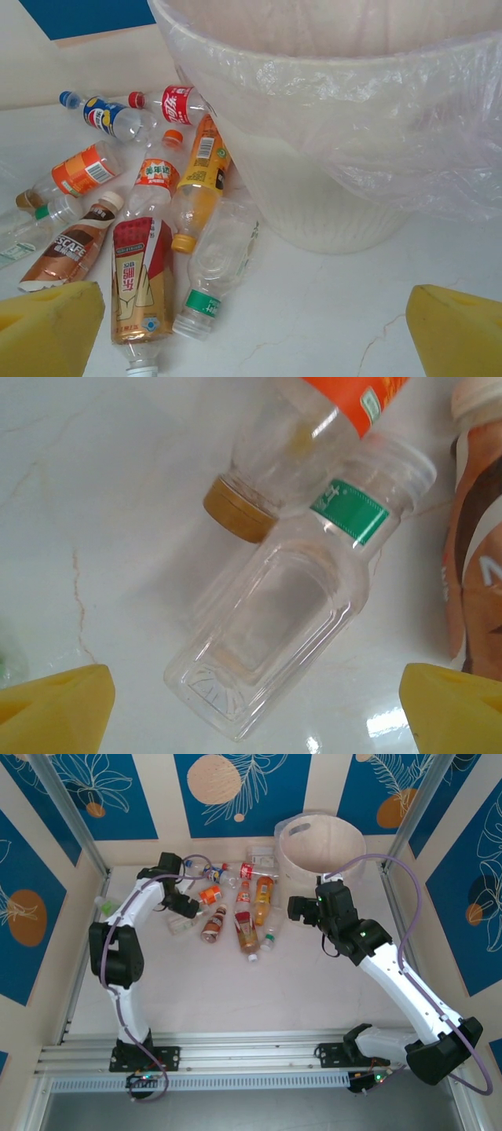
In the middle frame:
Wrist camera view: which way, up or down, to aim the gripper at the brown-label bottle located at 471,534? up
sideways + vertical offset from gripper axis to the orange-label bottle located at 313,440 right by 2.6 centimeters, up by 6.2 centimeters
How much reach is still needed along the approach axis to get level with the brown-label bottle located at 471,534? 6.3 centimeters
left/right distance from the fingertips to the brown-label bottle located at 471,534 right by 9.8 centimeters
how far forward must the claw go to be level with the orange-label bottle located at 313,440 8.2 centimeters
